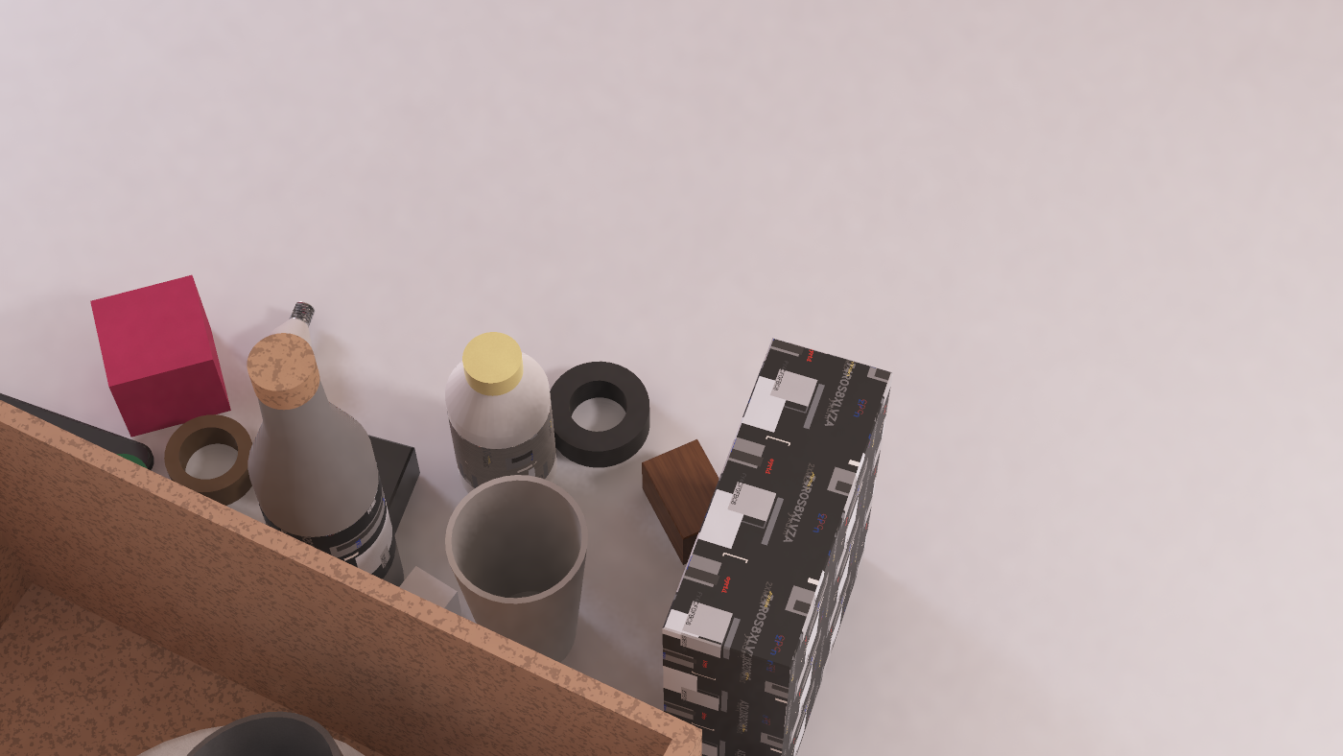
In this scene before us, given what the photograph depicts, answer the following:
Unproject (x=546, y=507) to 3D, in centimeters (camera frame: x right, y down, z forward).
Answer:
(-6.2, 6.4, 112.4)

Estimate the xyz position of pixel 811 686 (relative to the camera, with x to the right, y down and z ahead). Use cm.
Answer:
(6.9, 15.2, 111.2)

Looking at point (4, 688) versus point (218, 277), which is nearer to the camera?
point (4, 688)

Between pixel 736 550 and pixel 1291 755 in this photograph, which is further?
pixel 1291 755

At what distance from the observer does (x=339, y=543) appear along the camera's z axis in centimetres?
110.2

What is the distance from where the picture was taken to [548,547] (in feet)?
3.791

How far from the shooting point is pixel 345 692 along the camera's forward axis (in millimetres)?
1093

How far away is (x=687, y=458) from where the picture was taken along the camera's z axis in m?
1.205

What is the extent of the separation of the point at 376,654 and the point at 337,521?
0.087 meters

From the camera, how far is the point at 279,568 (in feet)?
3.238

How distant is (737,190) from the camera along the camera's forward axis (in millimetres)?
1330

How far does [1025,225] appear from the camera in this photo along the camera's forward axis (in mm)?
1317

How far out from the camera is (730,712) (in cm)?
103.3

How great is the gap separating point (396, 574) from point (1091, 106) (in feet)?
1.671

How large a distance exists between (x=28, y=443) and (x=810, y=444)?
13.79 inches

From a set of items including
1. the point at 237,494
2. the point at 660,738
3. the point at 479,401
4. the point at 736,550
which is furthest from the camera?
the point at 237,494

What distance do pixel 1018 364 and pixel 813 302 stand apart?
0.396 feet

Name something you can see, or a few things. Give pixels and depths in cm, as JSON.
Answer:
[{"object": "bottle", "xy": [500, 413], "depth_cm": 114.9}]
